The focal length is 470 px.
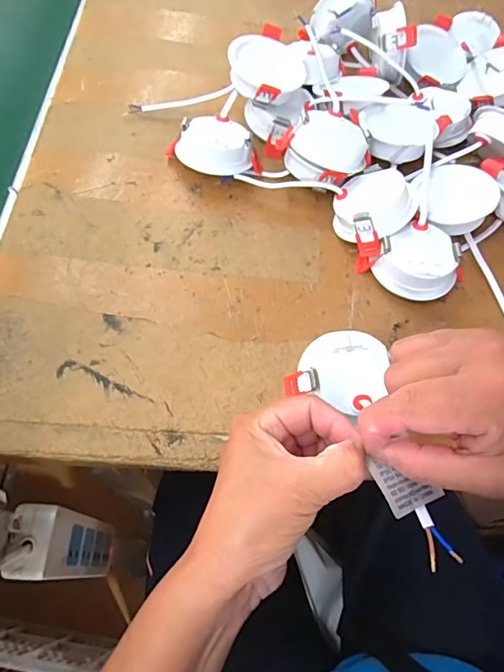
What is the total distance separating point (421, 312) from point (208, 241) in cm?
18.9

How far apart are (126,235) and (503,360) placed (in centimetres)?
31.1

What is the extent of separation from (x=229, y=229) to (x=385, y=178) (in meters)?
0.14

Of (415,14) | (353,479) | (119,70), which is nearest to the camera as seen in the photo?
(353,479)

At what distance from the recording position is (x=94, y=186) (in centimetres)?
41.8

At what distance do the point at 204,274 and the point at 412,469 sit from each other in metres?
0.23

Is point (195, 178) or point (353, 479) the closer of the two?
point (353, 479)

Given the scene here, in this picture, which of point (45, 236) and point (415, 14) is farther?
point (415, 14)

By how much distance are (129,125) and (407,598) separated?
548 mm

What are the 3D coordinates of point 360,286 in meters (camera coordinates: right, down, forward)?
(0.091, -0.042, 0.392)

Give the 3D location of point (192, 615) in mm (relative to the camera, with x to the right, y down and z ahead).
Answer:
(-27, 125, 208)

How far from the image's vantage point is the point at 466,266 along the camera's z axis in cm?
40.6

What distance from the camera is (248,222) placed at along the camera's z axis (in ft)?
1.37

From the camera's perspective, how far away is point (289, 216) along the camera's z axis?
16.71 inches

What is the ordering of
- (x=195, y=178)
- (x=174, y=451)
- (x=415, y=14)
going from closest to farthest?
(x=174, y=451)
(x=195, y=178)
(x=415, y=14)

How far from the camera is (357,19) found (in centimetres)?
47.1

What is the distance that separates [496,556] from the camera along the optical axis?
709mm

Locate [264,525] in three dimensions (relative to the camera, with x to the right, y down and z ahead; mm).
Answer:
(6, 86, 211)

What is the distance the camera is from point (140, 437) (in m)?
0.33

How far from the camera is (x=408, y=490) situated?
238 mm

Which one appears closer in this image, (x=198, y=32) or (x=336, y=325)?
(x=336, y=325)

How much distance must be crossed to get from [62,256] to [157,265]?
77 mm

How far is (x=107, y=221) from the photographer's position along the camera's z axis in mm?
406
